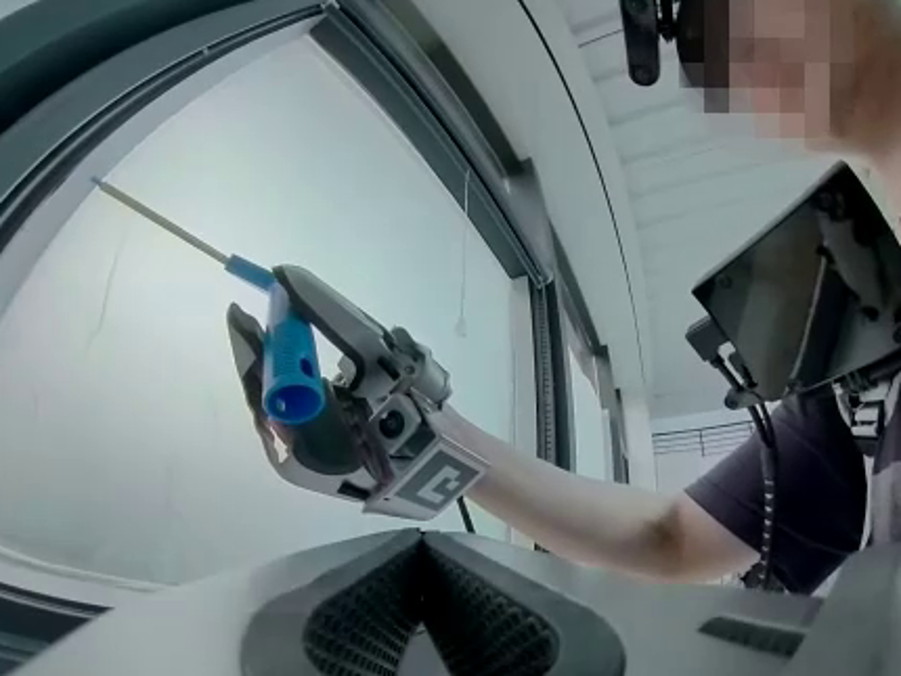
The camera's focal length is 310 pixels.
Edge to edge, the blue handle at pixel (294, 388) spans 1.1 in.
